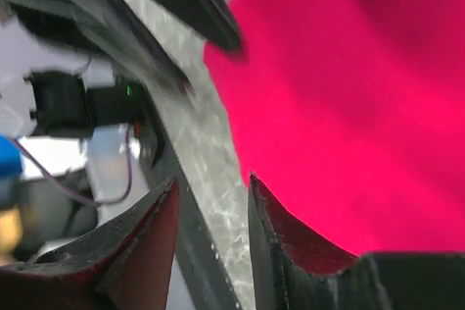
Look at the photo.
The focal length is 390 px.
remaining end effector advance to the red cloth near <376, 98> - 59 mm
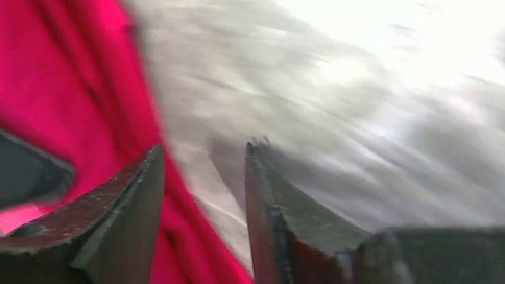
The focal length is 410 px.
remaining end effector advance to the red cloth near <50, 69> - 41 mm
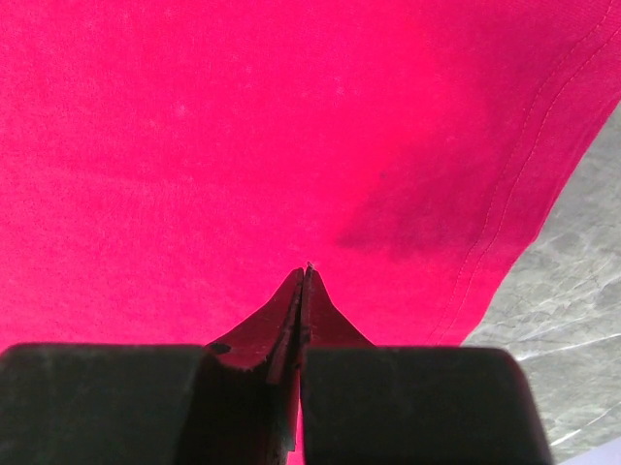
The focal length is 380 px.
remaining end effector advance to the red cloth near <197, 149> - 33 mm
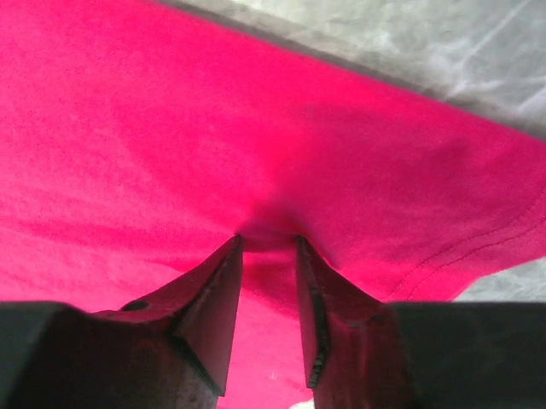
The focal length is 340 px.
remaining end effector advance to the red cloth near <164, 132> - 12 mm
